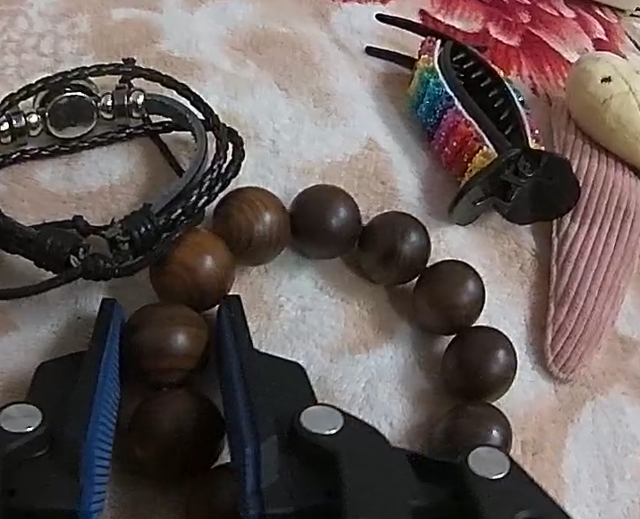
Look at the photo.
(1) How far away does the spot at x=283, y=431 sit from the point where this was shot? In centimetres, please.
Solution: 8.1 cm
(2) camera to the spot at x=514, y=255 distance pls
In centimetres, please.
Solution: 16.3 cm
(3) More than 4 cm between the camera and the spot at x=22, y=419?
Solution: yes
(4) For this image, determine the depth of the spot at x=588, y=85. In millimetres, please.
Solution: 170 mm
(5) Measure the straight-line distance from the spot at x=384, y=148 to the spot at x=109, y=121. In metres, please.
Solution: 0.083 m
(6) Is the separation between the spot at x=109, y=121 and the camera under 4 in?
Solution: no
